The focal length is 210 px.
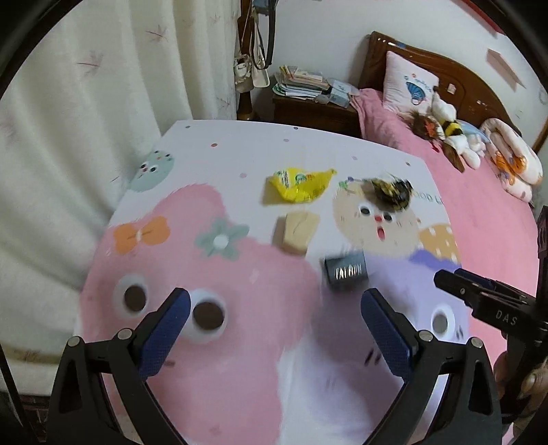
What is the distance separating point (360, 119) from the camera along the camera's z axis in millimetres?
877

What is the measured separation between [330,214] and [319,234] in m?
0.04

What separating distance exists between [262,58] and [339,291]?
1.00 m

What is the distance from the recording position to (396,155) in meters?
0.43

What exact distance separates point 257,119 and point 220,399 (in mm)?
1368

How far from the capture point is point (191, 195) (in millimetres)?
328

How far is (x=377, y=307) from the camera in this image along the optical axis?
0.09 metres

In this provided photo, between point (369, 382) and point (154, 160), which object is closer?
point (369, 382)

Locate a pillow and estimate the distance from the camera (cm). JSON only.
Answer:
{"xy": [408, 86], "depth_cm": 74.0}

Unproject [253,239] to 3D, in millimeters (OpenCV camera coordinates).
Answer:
(-27, 11, 293)

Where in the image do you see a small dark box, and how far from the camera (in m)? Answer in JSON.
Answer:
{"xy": [346, 270], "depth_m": 0.267}

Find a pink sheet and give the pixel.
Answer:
[480, 192]

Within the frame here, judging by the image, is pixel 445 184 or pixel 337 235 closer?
pixel 337 235

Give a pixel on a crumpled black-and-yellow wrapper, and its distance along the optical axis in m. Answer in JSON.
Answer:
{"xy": [392, 192], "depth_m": 0.301}

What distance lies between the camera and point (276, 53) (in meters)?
0.92

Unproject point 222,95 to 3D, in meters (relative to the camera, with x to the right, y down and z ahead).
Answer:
(-0.185, -0.502, 0.646)

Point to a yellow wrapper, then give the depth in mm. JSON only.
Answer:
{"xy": [298, 185], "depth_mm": 320}

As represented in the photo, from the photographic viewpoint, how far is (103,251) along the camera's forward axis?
0.875 ft

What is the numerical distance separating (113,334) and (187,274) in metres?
0.15

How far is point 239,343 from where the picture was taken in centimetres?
22.3

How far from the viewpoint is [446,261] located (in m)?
0.29

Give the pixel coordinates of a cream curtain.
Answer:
(86, 120)

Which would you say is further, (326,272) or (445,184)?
(445,184)
